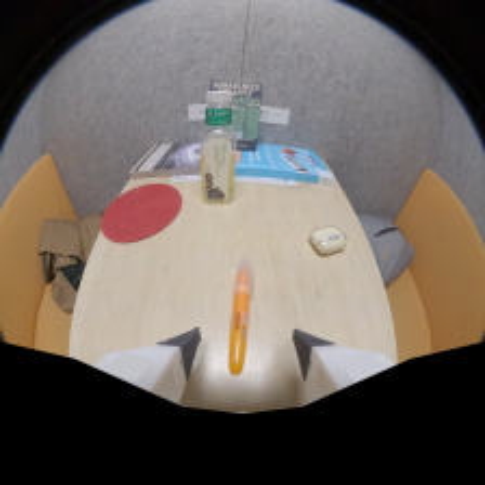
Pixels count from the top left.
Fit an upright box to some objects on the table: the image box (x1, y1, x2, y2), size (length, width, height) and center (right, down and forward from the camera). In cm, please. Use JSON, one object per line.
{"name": "orange highlighter pen", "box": [230, 260, 253, 375], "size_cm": [12.6, 2.1, 2.2], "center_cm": [-0.3, 8.0, 19.3]}

